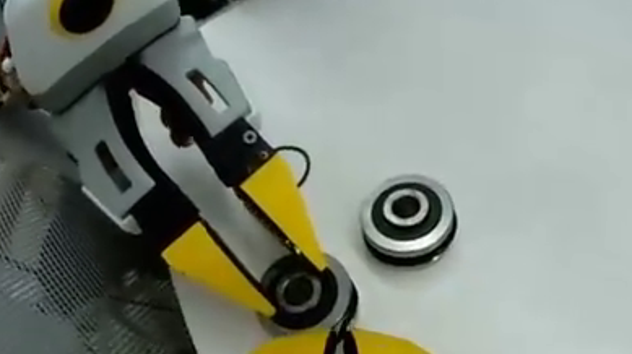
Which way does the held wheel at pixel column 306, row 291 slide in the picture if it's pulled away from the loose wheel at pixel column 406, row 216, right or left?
left
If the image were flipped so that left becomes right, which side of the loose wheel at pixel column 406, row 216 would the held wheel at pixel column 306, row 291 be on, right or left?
right
